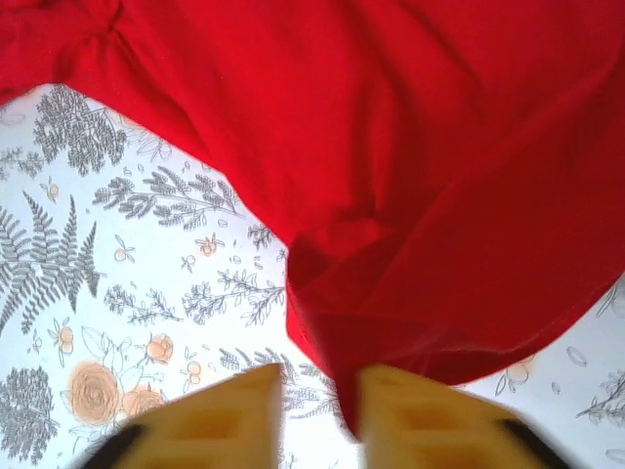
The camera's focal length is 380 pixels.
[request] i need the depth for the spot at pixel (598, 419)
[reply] 171 millimeters
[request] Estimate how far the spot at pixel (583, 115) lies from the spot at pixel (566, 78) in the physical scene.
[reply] 21 millimeters
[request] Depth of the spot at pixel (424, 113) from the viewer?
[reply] 188 millimeters
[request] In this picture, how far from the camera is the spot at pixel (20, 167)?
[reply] 272 millimeters
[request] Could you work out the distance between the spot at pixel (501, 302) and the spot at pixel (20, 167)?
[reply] 323 millimeters
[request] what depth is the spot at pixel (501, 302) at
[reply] 167 millimeters
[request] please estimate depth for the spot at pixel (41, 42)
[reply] 248 millimeters
